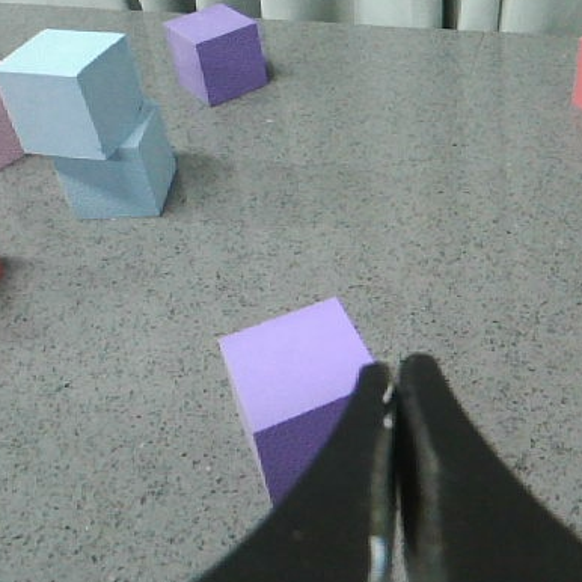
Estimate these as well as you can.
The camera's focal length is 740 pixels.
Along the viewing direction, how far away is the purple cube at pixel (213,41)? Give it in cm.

~62.0 cm

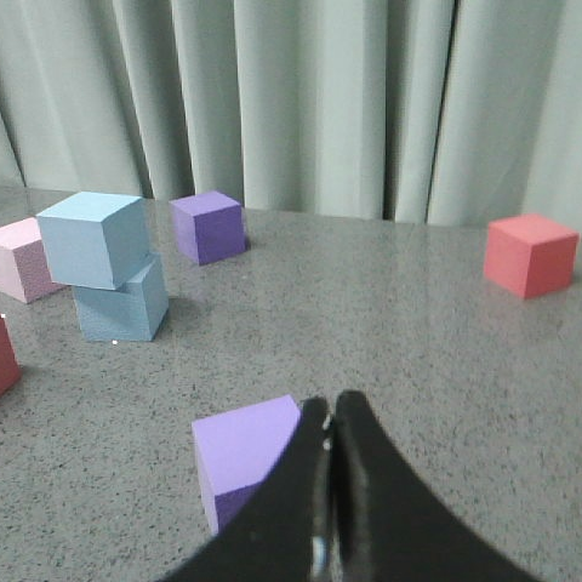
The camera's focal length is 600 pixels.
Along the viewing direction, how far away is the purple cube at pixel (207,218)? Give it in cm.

~65.2 cm

